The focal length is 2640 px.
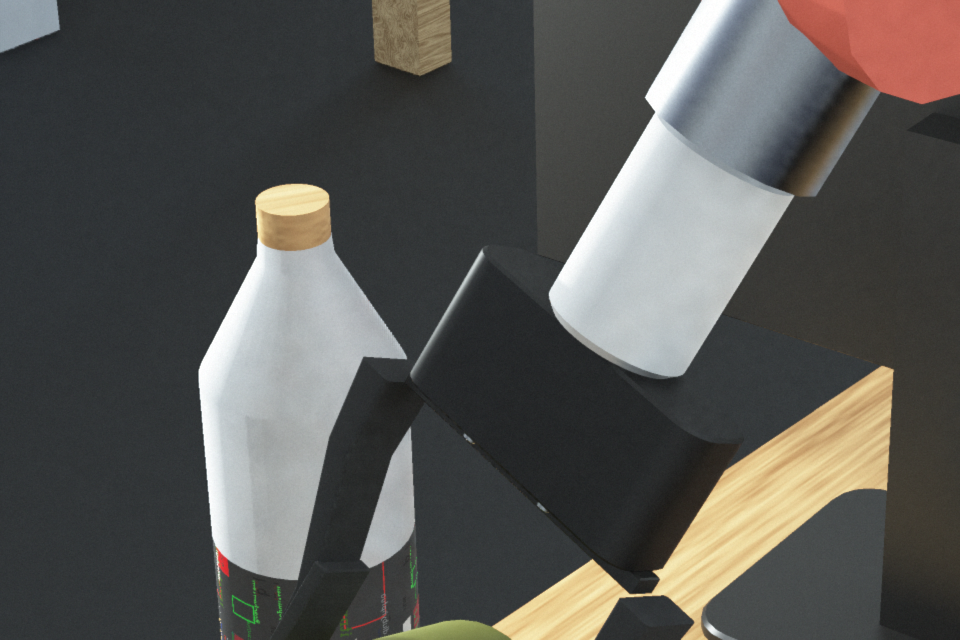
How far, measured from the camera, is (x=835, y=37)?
2.282ft

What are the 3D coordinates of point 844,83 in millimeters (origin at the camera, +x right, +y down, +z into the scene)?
(99, -65, 720)

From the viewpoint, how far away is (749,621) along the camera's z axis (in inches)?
52.25

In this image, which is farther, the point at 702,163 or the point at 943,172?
the point at 943,172

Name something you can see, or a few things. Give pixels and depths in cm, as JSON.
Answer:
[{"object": "bottle", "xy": [287, 423], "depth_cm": 107.4}]

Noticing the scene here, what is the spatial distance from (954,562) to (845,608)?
79mm

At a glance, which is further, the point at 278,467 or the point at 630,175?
the point at 278,467

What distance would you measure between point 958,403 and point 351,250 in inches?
98.71

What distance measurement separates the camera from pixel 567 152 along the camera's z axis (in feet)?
4.480

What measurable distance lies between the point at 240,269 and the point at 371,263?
0.182m

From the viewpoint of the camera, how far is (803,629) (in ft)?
4.330

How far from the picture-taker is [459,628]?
0.851m

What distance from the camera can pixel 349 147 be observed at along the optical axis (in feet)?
13.185

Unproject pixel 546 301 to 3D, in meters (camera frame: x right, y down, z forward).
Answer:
(0.019, -0.005, 0.773)

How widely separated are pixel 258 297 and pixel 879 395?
0.572 metres

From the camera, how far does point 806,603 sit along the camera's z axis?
4.396 feet

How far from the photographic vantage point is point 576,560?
2.995 metres

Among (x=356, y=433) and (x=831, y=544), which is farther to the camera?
(x=831, y=544)
